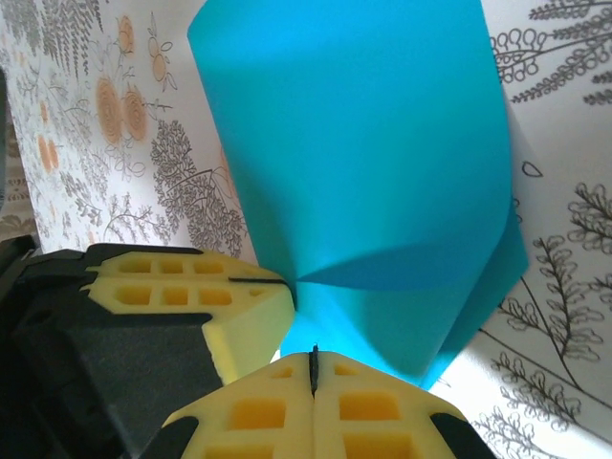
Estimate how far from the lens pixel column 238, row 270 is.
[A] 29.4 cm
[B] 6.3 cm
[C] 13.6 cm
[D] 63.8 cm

[C]

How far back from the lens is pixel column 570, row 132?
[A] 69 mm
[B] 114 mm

[A]

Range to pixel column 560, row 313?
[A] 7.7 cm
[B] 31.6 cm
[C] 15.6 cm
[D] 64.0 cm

[A]

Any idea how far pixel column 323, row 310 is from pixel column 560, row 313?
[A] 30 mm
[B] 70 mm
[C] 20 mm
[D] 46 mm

[B]

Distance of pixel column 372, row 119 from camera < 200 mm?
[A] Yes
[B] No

[A]

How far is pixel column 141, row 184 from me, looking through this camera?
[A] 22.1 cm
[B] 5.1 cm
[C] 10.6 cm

[A]

